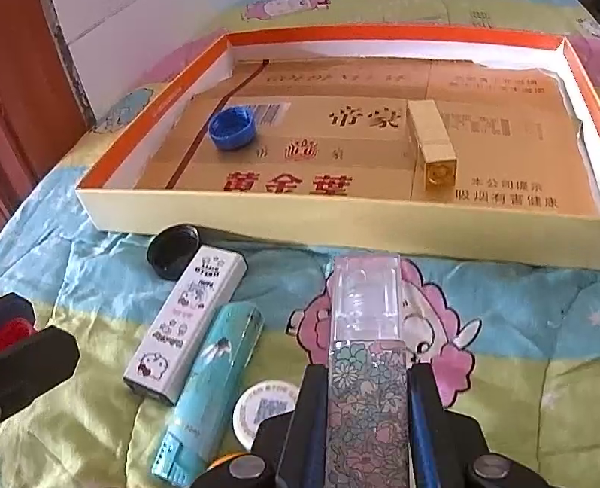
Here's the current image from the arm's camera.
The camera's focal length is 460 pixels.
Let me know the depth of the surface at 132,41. 43.4 centimetres, roughly.
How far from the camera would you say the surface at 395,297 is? The camera is 12.2 centimetres from the surface at 395,297.
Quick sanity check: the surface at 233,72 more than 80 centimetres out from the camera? nope
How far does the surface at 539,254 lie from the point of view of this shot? Roughly 18.5 centimetres.
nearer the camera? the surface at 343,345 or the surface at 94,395 The surface at 343,345 is in front.
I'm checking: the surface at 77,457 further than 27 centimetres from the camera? nope
